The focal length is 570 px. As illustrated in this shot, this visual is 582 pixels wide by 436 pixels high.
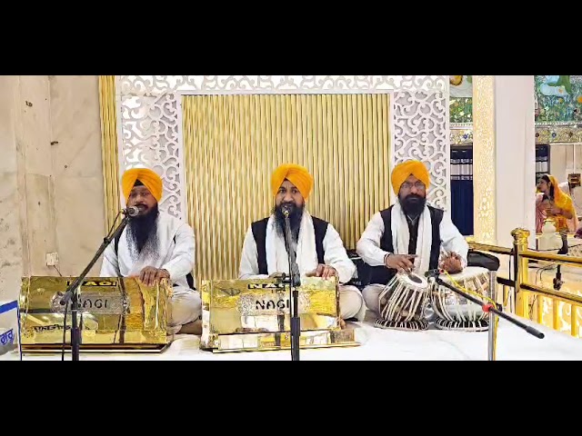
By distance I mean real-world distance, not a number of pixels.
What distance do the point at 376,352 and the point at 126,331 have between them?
1.40 metres

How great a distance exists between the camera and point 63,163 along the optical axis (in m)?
4.37

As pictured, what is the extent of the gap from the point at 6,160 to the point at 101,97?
2.98 feet

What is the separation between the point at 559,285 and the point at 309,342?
3.12 m

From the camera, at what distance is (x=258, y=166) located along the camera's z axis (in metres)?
4.48

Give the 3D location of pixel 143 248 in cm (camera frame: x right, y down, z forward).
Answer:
(-99, 20, 380)

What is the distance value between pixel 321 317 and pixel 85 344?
1330mm

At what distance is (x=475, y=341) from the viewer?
3324 millimetres

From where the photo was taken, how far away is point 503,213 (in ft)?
16.3

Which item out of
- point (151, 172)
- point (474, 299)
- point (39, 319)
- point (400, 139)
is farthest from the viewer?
point (400, 139)

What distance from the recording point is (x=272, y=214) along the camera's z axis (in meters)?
3.97

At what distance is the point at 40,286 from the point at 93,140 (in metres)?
1.57

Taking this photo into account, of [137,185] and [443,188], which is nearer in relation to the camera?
[137,185]

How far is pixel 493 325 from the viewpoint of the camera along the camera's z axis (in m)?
2.15

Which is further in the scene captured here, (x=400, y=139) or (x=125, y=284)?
(x=400, y=139)

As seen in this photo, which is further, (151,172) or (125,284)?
(151,172)

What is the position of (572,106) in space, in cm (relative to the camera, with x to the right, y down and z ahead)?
(326, -129, 656)

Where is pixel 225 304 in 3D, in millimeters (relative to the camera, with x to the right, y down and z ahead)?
(-364, 486, 3172)

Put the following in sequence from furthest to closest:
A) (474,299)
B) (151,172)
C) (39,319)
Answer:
(151,172) > (39,319) > (474,299)

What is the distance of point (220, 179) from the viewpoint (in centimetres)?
445

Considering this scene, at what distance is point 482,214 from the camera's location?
16.7ft

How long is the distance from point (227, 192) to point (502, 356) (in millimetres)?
2372

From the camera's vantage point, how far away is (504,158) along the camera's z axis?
5.02 m
